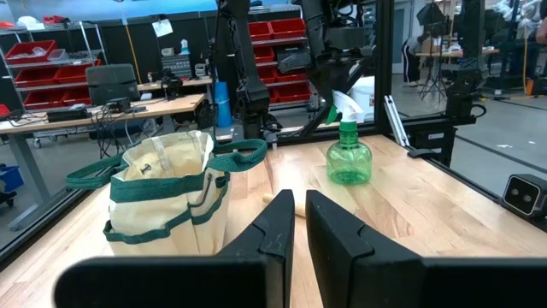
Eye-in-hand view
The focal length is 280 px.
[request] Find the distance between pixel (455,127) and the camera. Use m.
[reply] 0.790 m
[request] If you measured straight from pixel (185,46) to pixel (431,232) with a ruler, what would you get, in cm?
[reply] 465.3 cm
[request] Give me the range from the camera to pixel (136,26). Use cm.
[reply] 419.7 cm
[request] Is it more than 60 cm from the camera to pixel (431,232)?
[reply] no
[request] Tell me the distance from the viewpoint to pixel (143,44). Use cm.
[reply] 428.3 cm
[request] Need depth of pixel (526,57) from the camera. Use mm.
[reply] 4257 mm
